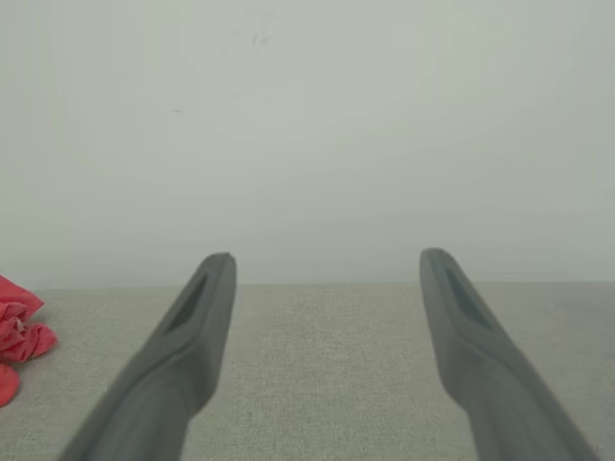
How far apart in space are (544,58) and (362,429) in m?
0.55

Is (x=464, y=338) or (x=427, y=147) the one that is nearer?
(x=464, y=338)

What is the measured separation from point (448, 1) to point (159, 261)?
526 mm

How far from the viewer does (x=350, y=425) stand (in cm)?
31.0

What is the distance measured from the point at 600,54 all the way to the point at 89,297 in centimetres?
71.0

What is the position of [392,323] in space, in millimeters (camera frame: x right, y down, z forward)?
(80, 87, 431)

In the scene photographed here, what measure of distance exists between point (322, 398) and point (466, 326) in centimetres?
27.7

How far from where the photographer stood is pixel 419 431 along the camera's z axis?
304 mm

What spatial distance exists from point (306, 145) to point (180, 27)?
0.688 feet

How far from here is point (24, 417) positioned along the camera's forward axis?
321 mm

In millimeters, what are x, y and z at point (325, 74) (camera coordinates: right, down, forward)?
(23, -202, 607)

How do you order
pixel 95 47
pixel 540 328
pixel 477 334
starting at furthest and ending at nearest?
pixel 95 47
pixel 540 328
pixel 477 334

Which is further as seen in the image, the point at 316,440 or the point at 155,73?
the point at 155,73

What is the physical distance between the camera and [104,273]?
689 mm

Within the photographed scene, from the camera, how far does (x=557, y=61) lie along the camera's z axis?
0.61m

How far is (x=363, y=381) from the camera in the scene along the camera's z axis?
35.0 centimetres

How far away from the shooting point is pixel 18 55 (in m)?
0.59

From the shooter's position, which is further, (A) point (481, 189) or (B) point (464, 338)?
(A) point (481, 189)

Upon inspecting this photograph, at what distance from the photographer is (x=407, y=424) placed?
0.31 metres

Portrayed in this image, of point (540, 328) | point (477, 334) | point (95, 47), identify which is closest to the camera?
point (477, 334)

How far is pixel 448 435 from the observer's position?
0.980 feet

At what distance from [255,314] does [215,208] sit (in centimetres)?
25.3

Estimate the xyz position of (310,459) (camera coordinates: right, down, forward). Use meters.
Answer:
(0.002, 0.140, 0.284)
